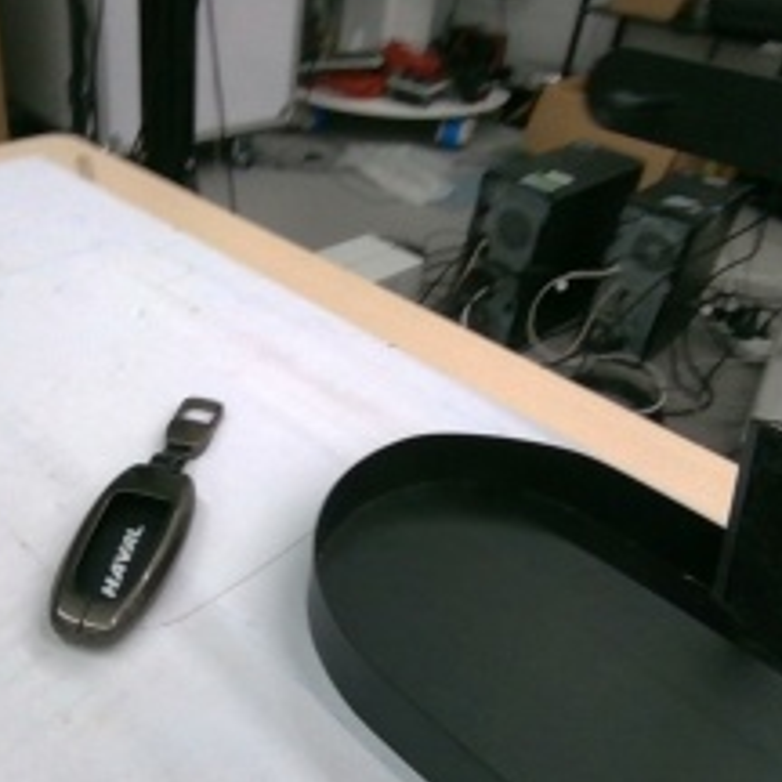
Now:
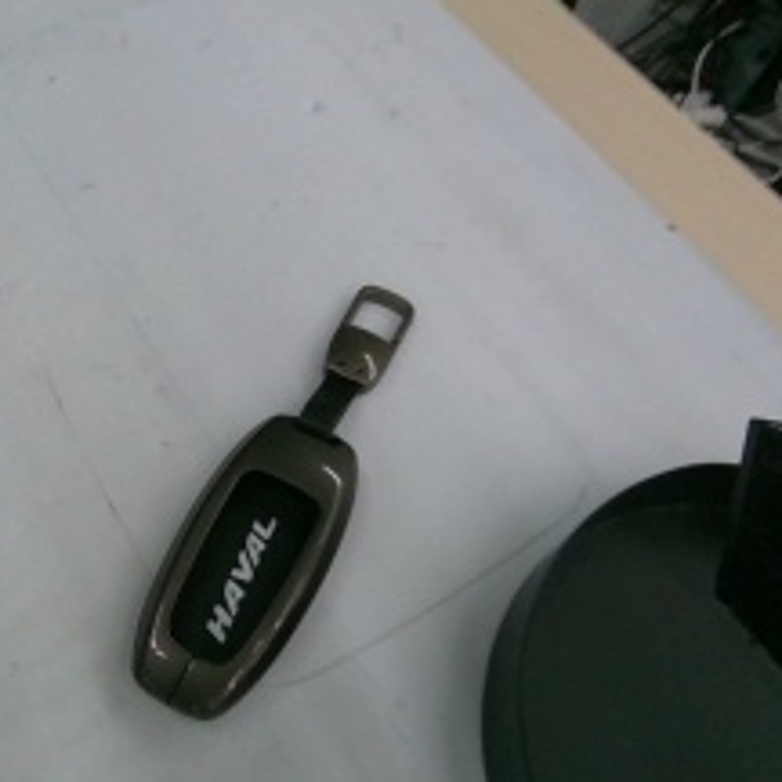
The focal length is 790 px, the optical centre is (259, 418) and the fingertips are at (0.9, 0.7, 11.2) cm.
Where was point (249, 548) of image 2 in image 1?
[125, 543]
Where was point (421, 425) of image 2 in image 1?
[238, 468]
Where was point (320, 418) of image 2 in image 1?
[164, 463]
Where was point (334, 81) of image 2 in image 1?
[151, 298]
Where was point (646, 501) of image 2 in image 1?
[397, 482]
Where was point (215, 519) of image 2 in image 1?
[97, 523]
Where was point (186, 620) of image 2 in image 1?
[84, 583]
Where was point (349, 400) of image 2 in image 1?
[185, 459]
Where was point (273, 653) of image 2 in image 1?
[149, 594]
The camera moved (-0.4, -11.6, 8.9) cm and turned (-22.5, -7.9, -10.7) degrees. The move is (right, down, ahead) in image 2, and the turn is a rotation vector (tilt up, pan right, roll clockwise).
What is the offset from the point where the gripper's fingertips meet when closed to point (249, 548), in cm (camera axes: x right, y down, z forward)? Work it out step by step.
Same point in image 1: (125, 543)
Lens distortion: small
Without the rotation = (125, 543) rotated by (22.5, 7.9, 10.7) degrees = (243, 213)
Parallax in y = 213 - 548 = -335 px
Pixels from centre = 213 - 418 = -205 px
Depth = (focal length * move down - pixels from centre * move ahead) / parallax = (790 * (-11.6) - (-205) * 8.9) / (-335) = (-9164 - (-1824.5)) / (-335) = -7339.5 / (-335) = 21.9 cm
Right of the camera = (x - centre x) * depth / focal length = (249 - 259) * 21.9 / 790 = -0.3 cm
Down from the camera = (y - centre y) * depth / focal length = (548 - 418) * 21.9 / 790 = 3.6 cm
Offset = (right, down, depth) - fingertips = (-0.3, 3.6, 21.9) - (0.9, 0.7, 11.2) = (-1.2, 2.9, 10.7) cm
Between the fingers? no
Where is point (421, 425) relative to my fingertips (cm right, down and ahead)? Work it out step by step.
Same point in image 1: (238, 468)
Lens distortion: small
Without the rotation = (238, 468) rotated by (22.5, 7.9, 10.7) degrees = (371, 154)
Parallax in y = 154 - 425 = -271 px
Pixels from centre = 154 - 418 = -264 px
Depth = (focal length * move down - pixels from centre * move ahead) / parallax = (790 * (-11.6) - (-264) * 8.9) / (-271) = (-9164 - (-2349.6)) / (-271) = -6814.4 / (-271) = 25.1 cm
Right of the camera = (x - centre x) * depth / focal length = (421 - 259) * 25.1 / 790 = 5.1 cm
Down from the camera = (y - centre y) * depth / focal length = (425 - 418) * 25.1 / 790 = 0.2 cm
Offset = (right, down, depth) - fingertips = (5.1, 0.2, 25.1) - (0.9, 0.7, 11.2) = (4.2, -0.5, 13.9) cm
Between the fingers? no
